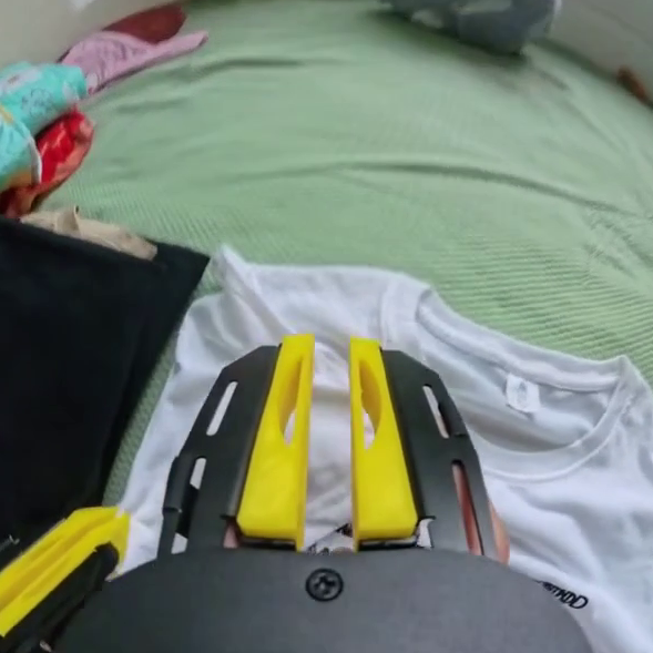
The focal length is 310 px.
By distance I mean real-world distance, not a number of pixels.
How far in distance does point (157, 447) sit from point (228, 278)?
141 millimetres

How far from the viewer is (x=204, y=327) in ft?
0.751

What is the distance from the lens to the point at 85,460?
6.64 inches

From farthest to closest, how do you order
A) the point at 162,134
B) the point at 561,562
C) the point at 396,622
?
the point at 162,134 > the point at 561,562 > the point at 396,622

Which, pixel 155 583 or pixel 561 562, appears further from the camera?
pixel 561 562

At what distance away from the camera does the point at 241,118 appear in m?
0.371

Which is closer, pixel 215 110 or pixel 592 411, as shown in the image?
pixel 592 411

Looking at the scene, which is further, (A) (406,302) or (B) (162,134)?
(B) (162,134)

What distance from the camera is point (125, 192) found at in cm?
34.1

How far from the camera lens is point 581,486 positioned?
179mm

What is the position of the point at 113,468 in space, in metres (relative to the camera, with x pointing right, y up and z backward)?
(-0.179, -0.114, -0.206)

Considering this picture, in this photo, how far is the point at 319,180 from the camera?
1.006 feet

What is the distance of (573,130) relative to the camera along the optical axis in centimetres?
37.9

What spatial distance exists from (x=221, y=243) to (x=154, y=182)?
16.6 centimetres

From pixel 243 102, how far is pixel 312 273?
34.1cm

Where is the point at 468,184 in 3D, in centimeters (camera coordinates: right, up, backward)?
(15.5, 15.9, -30.4)

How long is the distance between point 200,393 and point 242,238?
5.86 inches

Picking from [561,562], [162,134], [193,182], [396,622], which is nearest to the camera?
[396,622]

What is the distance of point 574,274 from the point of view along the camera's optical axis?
256mm

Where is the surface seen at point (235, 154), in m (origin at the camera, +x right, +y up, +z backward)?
(-0.110, 0.207, -0.335)

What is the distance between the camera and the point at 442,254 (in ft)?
0.880

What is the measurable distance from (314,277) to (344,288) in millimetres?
26

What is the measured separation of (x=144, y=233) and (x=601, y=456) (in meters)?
0.493
